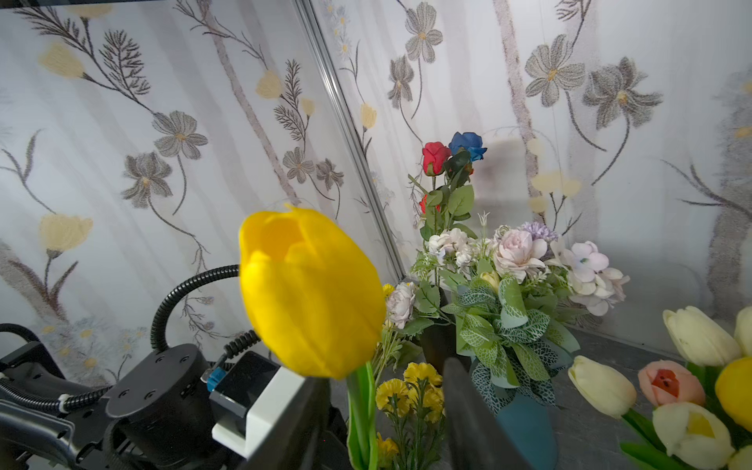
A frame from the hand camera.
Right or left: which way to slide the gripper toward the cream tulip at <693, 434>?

right

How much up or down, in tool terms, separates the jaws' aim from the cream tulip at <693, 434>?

7.7 cm down

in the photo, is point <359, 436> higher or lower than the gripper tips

lower

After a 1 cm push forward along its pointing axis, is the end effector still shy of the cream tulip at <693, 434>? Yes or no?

yes

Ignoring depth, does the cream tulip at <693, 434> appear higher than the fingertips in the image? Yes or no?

no

